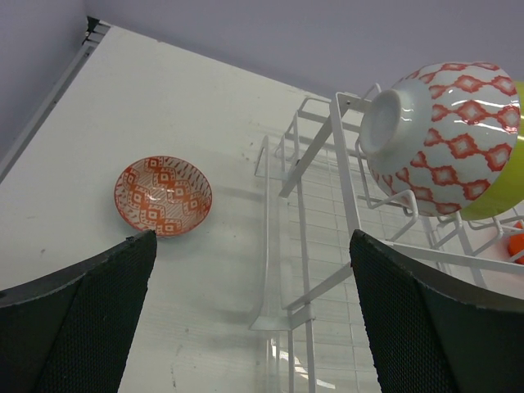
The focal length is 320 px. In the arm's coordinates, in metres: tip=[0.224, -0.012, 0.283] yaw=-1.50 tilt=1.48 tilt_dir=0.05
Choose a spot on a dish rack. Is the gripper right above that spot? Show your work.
Dish rack: pixel (426, 254)
Going straight down, the gripper lands at: (184, 356)
Offset right in the picture ≈ 0.144 m
Offset up in the picture ≈ 0.037 m
Picture right, in the arm's axes = (cos(yaw), sin(yaw)) = (cos(-1.50), sin(-1.50)) = (0.071, -0.997)
Picture up, in the arm's axes = (-sin(yaw), cos(yaw)) = (0.997, 0.071)
Move = offset right × picture right + offset up × picture up = 0.144 × (0.071, -0.997) + 0.037 × (0.997, 0.071) = (0.047, -0.141) m
Goal = tip + move = (0.224, -0.012) + (0.047, -0.141) = (0.271, -0.153) m
Distance to move = √(0.047² + (-0.141)²) = 0.149 m
Lined up (within 0.02 m)? 0.149 ≥ 0.02, so no
